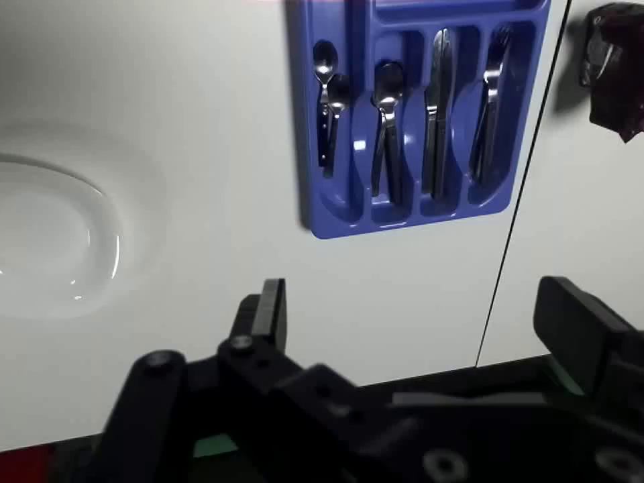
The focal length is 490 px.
How far does the camera sit from the spot at pixel 174,325? (in cm)
69.3 cm
closest to cam between the spot at pixel 453,75 and the spot at pixel 549,164?
The spot at pixel 453,75
the depth at the spot at pixel 467,247? (in cm)
73.7 cm
Does the spot at pixel 355,24 lie beyond 82 cm of the camera? True or false?
False
Say the depth of the spot at pixel 46,180. (in cm)
54.2 cm
From the spot at pixel 355,24, how far is the spot at pixel 46,180? (in cm)
37.2 cm
How far off is the spot at pixel 412,416 from whoever took this picture? (in cm)
9.0 cm
